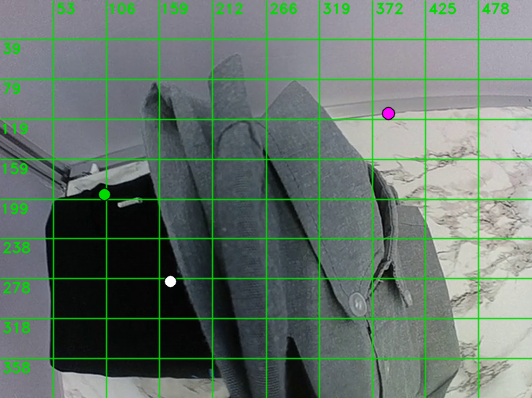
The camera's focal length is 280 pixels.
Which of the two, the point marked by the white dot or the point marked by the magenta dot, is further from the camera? the point marked by the magenta dot
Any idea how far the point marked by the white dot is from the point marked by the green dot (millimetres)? approximately 149 mm
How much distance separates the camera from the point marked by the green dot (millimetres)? approximately 306 mm
